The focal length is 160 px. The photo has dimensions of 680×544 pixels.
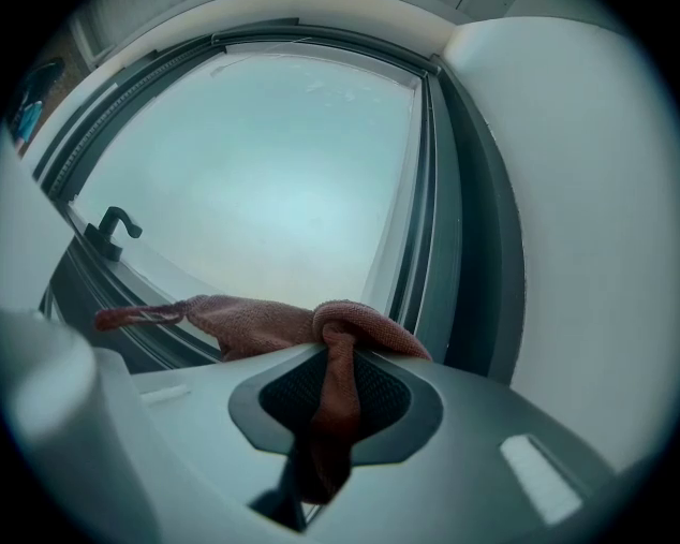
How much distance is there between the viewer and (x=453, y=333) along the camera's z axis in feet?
0.324

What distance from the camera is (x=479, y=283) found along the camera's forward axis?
0.101m

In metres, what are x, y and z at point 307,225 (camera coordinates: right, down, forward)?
(-0.038, -0.053, 0.182)

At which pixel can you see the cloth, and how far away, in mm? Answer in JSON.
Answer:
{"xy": [330, 341], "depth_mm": 101}

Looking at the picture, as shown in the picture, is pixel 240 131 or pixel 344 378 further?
pixel 240 131

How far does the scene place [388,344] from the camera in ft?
0.293

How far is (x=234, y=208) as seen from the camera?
16.7 cm

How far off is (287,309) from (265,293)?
0.071 m

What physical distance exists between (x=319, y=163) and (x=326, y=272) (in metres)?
0.153

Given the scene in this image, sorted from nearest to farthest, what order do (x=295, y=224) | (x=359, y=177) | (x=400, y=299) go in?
(x=400, y=299) → (x=295, y=224) → (x=359, y=177)

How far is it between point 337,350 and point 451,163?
0.207m

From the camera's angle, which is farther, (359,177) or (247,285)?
(359,177)

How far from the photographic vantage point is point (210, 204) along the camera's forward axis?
16.1 centimetres

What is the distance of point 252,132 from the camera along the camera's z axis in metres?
0.189

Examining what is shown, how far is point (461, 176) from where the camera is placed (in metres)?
0.131

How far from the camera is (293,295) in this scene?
0.167m

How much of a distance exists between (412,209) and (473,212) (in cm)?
5.9

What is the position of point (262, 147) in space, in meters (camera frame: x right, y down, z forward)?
(-0.114, -0.181, 0.187)
